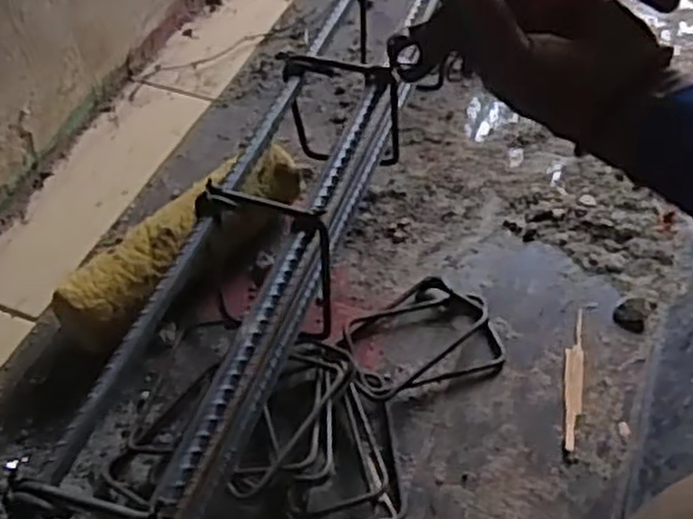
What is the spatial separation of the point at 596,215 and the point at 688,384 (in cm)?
17.6

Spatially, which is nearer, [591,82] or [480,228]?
[591,82]

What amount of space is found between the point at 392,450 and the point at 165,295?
26.6 cm

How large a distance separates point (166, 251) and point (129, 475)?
17.0 cm

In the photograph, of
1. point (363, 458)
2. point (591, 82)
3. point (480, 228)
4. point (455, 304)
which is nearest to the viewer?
point (591, 82)

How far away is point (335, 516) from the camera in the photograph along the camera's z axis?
20.52 inches

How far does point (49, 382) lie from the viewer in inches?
24.02

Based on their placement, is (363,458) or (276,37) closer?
(363,458)

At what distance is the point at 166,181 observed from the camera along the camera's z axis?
75.9cm

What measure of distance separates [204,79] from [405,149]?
242mm

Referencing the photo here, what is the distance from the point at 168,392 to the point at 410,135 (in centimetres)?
36.2

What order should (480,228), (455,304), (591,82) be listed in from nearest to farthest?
1. (591,82)
2. (455,304)
3. (480,228)

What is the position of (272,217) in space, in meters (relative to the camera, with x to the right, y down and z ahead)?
(-0.063, -0.036, 0.674)

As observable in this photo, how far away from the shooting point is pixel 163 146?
2.575 ft

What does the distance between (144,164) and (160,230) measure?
17.8cm

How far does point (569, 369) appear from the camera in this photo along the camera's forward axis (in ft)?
1.996

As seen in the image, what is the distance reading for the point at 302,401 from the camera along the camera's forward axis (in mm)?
587

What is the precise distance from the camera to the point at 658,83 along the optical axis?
408 mm

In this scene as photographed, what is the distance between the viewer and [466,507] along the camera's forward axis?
53.9 centimetres

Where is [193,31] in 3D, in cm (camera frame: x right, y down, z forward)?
(-17.7, -26.3, 91.5)

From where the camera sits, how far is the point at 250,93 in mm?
838

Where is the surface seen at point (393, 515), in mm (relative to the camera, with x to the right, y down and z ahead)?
(32, 172, 529)

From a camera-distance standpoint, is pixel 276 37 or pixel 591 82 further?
pixel 276 37
